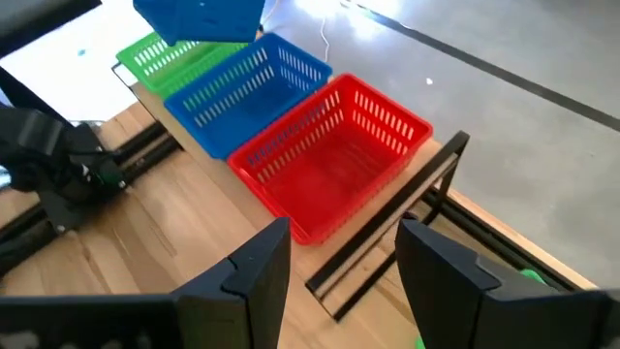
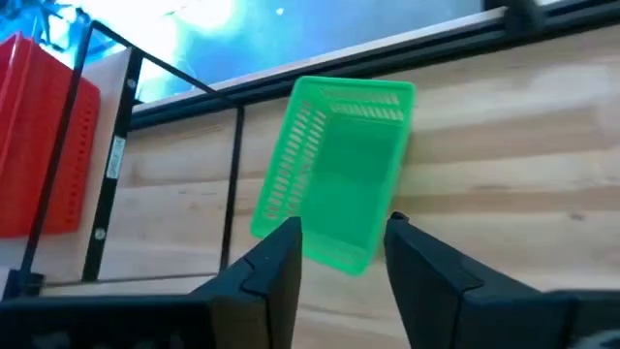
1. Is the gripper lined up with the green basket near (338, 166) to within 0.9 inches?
no
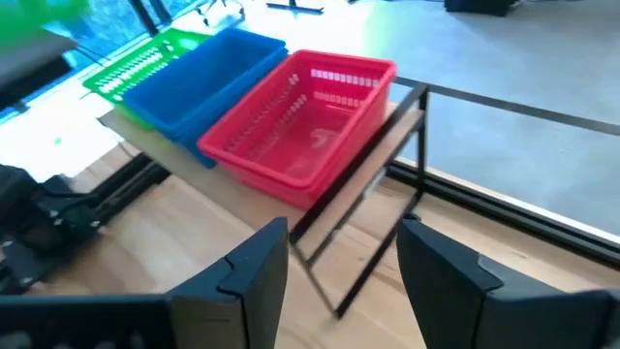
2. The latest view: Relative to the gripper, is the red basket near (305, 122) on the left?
yes
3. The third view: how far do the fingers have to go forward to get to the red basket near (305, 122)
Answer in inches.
9.8 inches more.
